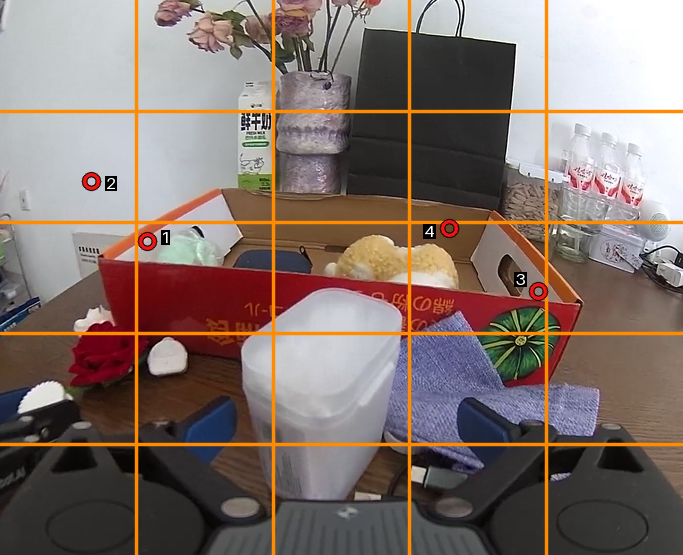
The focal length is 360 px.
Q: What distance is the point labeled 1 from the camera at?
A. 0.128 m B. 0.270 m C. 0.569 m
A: B.
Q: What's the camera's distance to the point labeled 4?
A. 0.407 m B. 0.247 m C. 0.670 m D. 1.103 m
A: A.
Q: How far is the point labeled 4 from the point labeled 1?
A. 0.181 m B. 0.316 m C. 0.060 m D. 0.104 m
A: B.
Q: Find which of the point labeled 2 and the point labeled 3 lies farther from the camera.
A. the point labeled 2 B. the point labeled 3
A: A.
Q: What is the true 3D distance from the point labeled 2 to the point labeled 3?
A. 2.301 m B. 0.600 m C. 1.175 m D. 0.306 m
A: C.
